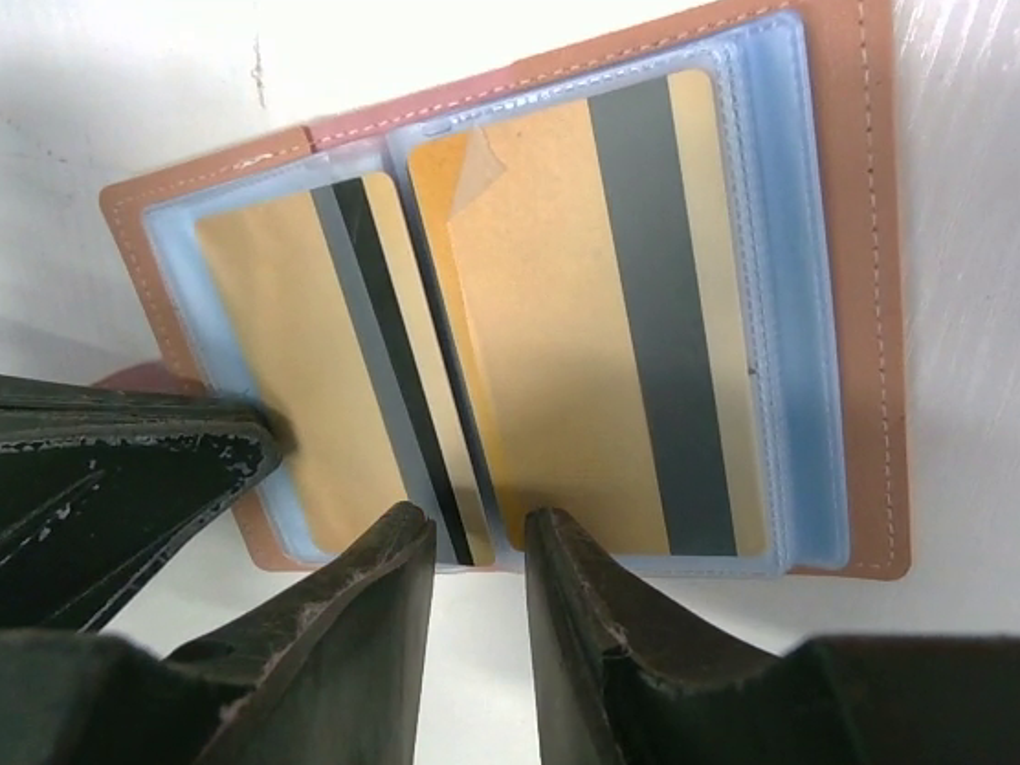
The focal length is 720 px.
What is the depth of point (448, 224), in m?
0.13
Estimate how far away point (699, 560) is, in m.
0.14
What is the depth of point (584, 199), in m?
0.12
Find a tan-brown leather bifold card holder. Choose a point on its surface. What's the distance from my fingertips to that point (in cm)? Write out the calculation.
Where the fingertips would meet: pixel (478, 519), depth ≈ 14.9 cm
Tan-brown leather bifold card holder: pixel (582, 279), depth ≈ 13.0 cm
Forward = object depth - fingertip depth = 13.0 - 14.9 = -1.9 cm
Right of the fingertips ≈ 1.9 cm
Down from the fingertips ≈ -4.6 cm
Total distance = √(forward² + right² + down²) = √((-1.9)² + 1.9² + (-4.6)²) = 5.3 cm
